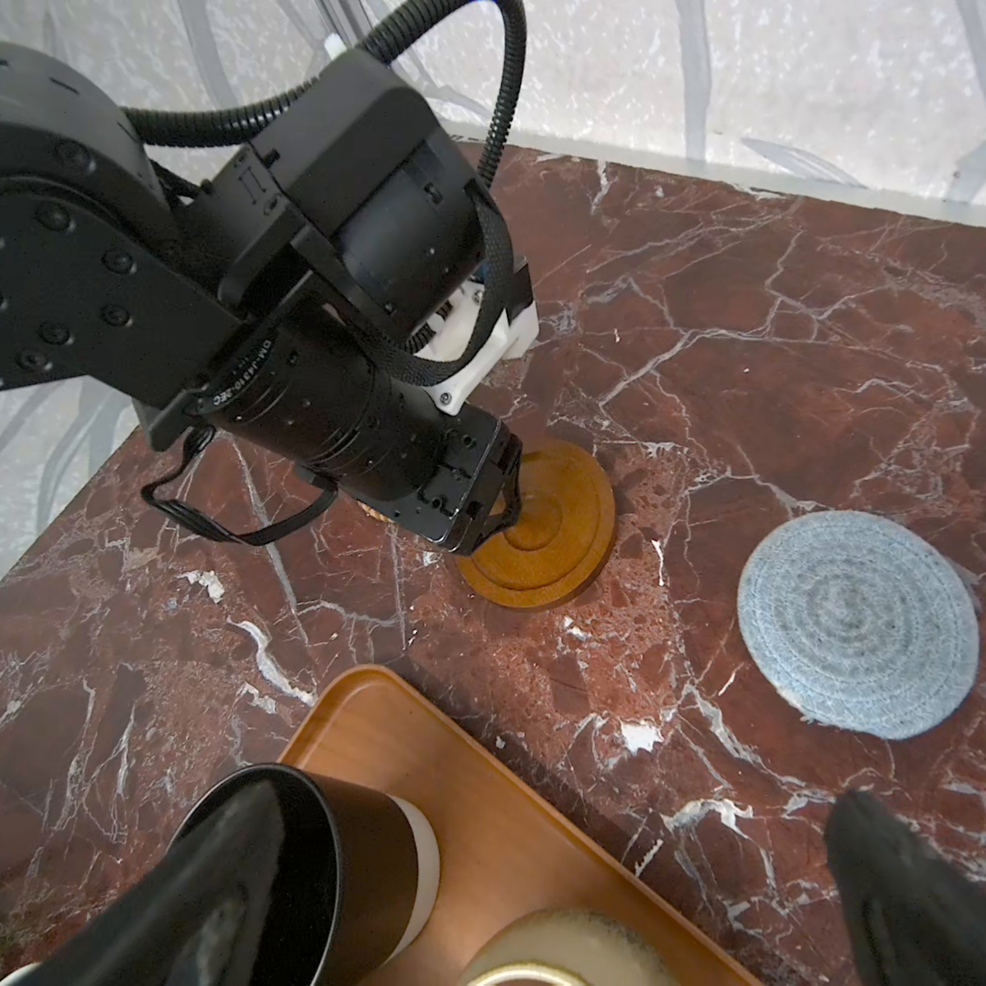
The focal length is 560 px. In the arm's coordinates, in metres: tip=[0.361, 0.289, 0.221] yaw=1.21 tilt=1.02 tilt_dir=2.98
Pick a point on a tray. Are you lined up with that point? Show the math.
Tray: at (375, 737)
Going straight down, the gripper lands at: (673, 828)
Offset right in the image ≈ -0.168 m
Offset up in the image ≈ 0.047 m
Image right, in the arm's axes = (cos(yaw), sin(yaw)) = (cos(1.21), sin(1.21)) = (0.353, 0.936)
Image up, in the arm's axes = (-sin(yaw), cos(yaw)) = (-0.936, 0.353)
Move = offset right × image right + offset up × image up = -0.168 × (0.353, 0.936) + 0.047 × (-0.936, 0.353) = (-0.103, -0.141) m
Target = tip + move = (0.361, 0.289) + (-0.103, -0.141) = (0.258, 0.148) m
Distance to move = √((-0.103)² + (-0.141)²) = 0.175 m
Lined up (within 0.02 m)? 0.175 ≥ 0.02, so no
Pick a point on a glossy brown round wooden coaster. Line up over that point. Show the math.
Glossy brown round wooden coaster: at (534, 563)
Going straight down, the gripper lands at: (673, 828)
Offset right in the image ≈ -0.067 m
Offset up in the image ≈ 0.134 m
Image right, in the arm's axes = (cos(yaw), sin(yaw)) = (cos(1.21), sin(1.21)) = (0.353, 0.936)
Image up, in the arm's axes = (-sin(yaw), cos(yaw)) = (-0.936, 0.353)
Move = offset right × image right + offset up × image up = -0.067 × (0.353, 0.936) + 0.134 × (-0.936, 0.353) = (-0.149, -0.015) m
Target = tip + move = (0.361, 0.289) + (-0.149, -0.015) = (0.212, 0.274) m
Distance to move = √((-0.149)² + (-0.015)²) = 0.150 m
Lined up already (within 0.02 m)? 0.150 ≥ 0.02, so no
